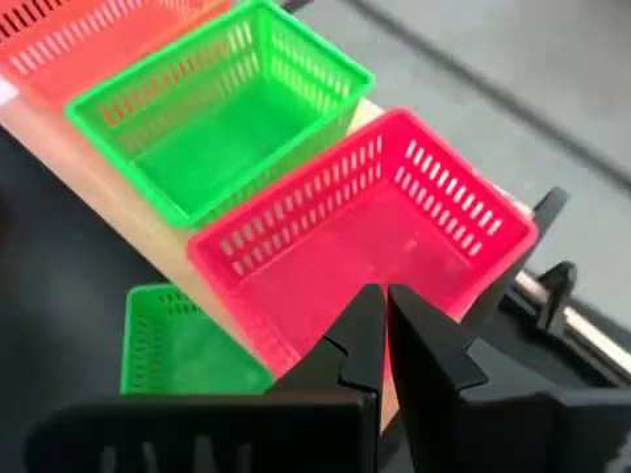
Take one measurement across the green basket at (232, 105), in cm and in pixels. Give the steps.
Physical span ≈ 14.2 cm
Edge pixels: (122, 173), (329, 45)
Span in the image = √((329 − 122)² + (173 − 45)²) = 243 px
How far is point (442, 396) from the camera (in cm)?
6.8
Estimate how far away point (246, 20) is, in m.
0.279
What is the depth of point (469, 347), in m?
0.073
